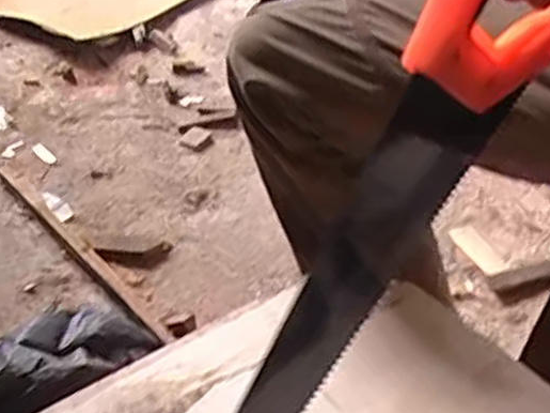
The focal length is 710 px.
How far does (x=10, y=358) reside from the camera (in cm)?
69.2

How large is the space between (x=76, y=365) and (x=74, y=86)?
76.7cm

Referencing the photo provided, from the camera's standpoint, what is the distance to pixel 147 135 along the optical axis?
1247mm

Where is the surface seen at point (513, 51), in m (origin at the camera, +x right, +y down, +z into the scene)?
(0.112, -0.074, 0.356)

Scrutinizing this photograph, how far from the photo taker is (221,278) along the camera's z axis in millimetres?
1017

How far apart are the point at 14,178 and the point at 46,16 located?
1.708ft

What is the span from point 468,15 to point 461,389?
1.287 ft

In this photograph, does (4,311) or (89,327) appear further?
(4,311)

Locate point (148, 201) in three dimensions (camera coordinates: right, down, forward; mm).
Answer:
(-202, -8, 1125)

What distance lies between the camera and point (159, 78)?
4.528 feet

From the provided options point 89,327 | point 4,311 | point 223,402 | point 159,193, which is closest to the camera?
point 223,402

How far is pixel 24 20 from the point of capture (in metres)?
1.455

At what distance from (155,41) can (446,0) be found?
125.3cm

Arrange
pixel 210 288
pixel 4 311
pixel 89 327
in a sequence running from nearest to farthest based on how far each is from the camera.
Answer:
pixel 89 327
pixel 4 311
pixel 210 288

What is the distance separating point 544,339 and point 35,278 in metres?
0.617

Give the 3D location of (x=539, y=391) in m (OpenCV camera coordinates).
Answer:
(0.212, 0.148, 0.630)

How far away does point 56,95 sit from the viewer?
1.315 m

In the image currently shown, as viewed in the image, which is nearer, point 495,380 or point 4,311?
point 495,380

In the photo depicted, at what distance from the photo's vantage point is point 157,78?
1377mm

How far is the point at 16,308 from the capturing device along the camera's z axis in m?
0.895

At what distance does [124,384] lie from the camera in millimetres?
575

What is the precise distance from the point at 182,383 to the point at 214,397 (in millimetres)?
29

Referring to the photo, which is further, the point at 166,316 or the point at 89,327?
the point at 166,316
